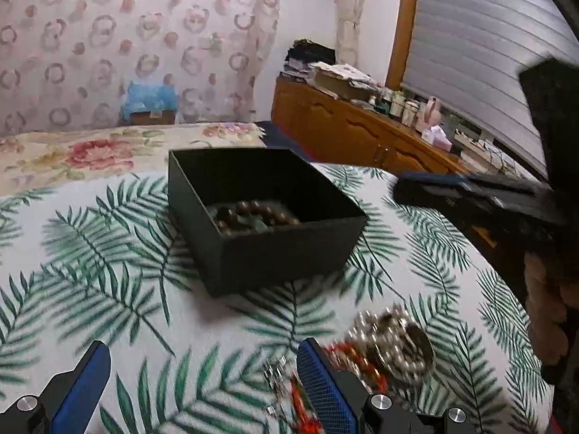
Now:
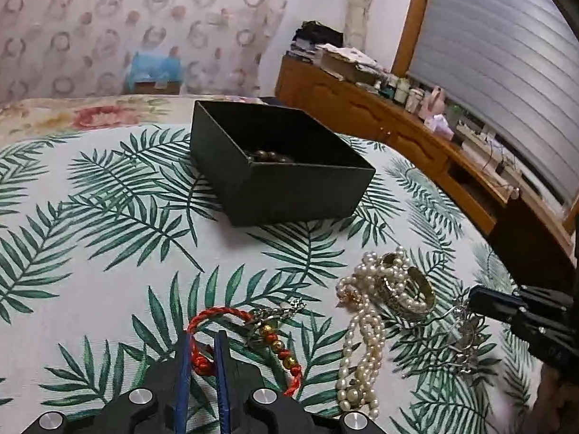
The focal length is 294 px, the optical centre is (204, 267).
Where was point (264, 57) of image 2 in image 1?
[258, 80]
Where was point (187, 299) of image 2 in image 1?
[156, 389]
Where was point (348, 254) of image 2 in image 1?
[339, 316]
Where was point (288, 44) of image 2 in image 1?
[281, 65]
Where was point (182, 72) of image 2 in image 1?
[176, 100]
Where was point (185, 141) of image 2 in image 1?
[164, 192]
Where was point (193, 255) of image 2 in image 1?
[164, 336]
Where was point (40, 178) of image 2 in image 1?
[14, 243]
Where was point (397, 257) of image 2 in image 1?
[392, 318]
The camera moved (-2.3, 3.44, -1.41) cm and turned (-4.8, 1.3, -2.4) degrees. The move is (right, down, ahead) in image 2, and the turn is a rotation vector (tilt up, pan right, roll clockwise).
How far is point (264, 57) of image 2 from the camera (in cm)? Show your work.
Same point in image 1: (258, 80)
Lens distortion: too large to triangulate
Estimated depth ≈ 178.4 cm
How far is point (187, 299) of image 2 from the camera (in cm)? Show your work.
Same point in image 1: (156, 389)
Lens distortion: too large to triangulate
Estimated depth ≈ 17.0 cm
